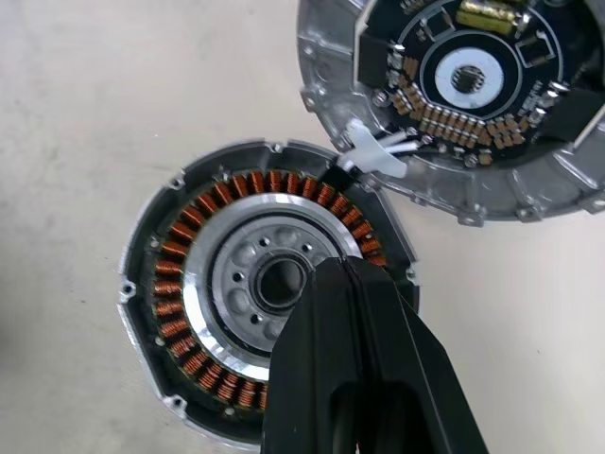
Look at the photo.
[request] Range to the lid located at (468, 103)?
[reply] 9.9 cm
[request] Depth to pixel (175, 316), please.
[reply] 11.0 cm
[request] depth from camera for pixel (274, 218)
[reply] 12.4 cm
